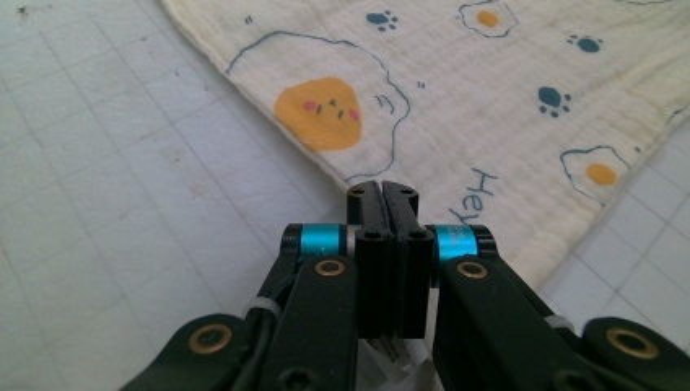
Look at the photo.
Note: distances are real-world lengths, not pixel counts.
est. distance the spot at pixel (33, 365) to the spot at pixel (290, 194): 8.2 cm.
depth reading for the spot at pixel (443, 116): 14.5 cm.
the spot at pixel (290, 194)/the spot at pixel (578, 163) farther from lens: The spot at pixel (578, 163).
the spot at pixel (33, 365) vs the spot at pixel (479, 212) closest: The spot at pixel (33, 365).
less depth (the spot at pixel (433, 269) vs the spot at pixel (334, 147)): The spot at pixel (433, 269).
